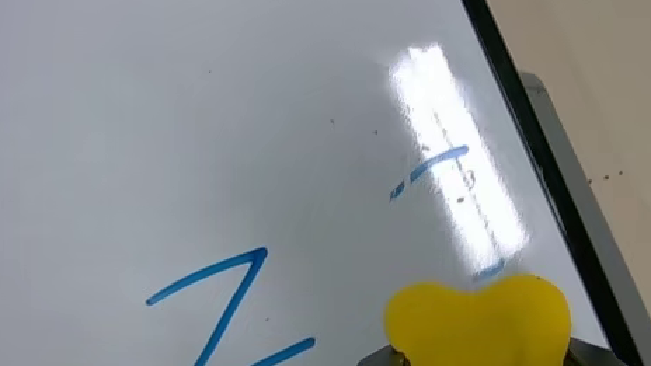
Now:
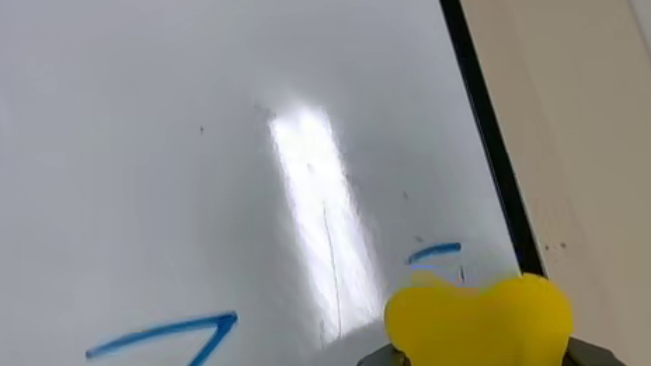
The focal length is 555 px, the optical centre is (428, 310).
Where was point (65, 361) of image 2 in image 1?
[127, 309]
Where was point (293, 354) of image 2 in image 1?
[324, 279]
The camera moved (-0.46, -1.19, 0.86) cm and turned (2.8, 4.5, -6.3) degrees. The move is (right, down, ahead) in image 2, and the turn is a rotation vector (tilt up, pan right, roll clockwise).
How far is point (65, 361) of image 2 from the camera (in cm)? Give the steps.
Same point in image 1: (127, 309)
Lens distortion: small
Without the rotation = (127, 309) rotated by (-2.8, -4.5, 6.3) degrees = (69, 300)
Parallax in y = 300 − 361 = -61 px
Pixels from centre = 300 − 310 = -10 px
Depth = (focal length × move down − pixels from centre × move ahead) / parallax = (555 × (-1.19) − (-10) × 0.86) / (-61) = (-660.45 − (-8.6)) / (-61) = -651.85 / (-61) = 10.7 cm
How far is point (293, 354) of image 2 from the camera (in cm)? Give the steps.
Same point in image 1: (324, 279)
Lens distortion: small
Without the rotation = (324, 279) rotated by (-2.8, -4.5, 6.3) degrees = (281, 292)
Parallax in y = 292 − 354 = -62 px
Pixels from centre = 292 − 310 = -18 px
Depth = (focal length × move down − pixels from centre × move ahead) / parallax = (555 × (-1.19) − (-18) × 0.86) / (-62) = (-660.45 − (-15.48)) / (-62) = -644.97 / (-62) = 10.4 cm
